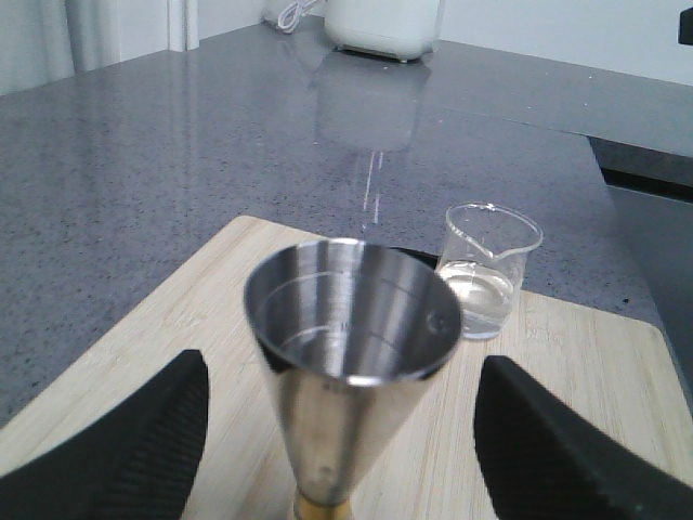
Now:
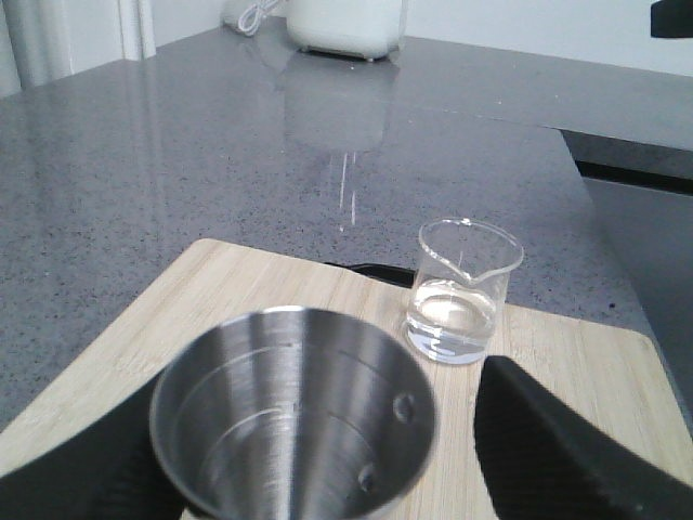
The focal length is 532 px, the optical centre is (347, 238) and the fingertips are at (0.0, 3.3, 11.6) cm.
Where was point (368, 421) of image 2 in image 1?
[402, 338]
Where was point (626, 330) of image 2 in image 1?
[637, 321]
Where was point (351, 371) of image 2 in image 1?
[390, 296]
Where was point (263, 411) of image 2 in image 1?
[319, 327]
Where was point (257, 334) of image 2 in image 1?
[321, 259]
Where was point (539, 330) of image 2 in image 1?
[554, 316]
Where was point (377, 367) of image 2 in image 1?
[412, 292]
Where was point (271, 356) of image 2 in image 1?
[328, 280]
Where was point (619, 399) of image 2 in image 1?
[626, 380]
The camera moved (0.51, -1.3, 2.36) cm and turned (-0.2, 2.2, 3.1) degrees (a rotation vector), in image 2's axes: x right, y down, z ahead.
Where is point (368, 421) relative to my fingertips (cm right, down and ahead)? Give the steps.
Match in image 1: (402, 338)
Lens distortion: small
Corrected for the turn = (402, 338) rotated by (0.2, -2.2, -3.1) degrees = (387, 333)
Parallax in y = 333 - 421 = -88 px
Pixels from centre = 333 - 238 = 95 px
Depth = (focal length * move down - pixels from centre * move ahead) / parallax = (532 * (-1.3) - 95 * 2.36) / (-88) = (-691.6 - 224.2) / (-88) = -915.8 / (-88) = 10.4 cm
Right of the camera = (x - centre x) * depth / focal length = (368 - 347) * 10.4 / 532 = 0.4 cm
Down from the camera = (y - centre y) * depth / focal length = (421 - 238) * 10.4 / 532 = 3.6 cm
Offset = (right, down, depth) - fingertips = (0.4, 3.6, 10.4) - (0.0, 3.3, 11.6) = (0.4, 0.3, -1.2) cm
Between the fingers? yes
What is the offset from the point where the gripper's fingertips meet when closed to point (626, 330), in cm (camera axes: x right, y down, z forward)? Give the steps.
Match in image 1: (637, 321)
Lens distortion: small
Corrected for the turn = (637, 321) rotated by (0.2, -2.2, -3.1) degrees = (615, 303)
Parallax in y = 303 - 330 = -27 px
Pixels from centre = 303 - 238 = 65 px
Depth = (focal length * move down - pixels from centre * move ahead) / parallax = (532 * (-1.3) - 65 * 2.36) / (-27) = (-691.6 - 153.4) / (-27) = -845 / (-27) = 31.3 cm
Right of the camera ~ 16.2 cm
Down from the camera ~ 5.4 cm
Offset = (right, down, depth) - fingertips = (16.2, 5.4, 31.3) - (0.0, 3.3, 11.6) = (16.2, 2.1, 19.7) cm
Between the fingers? no
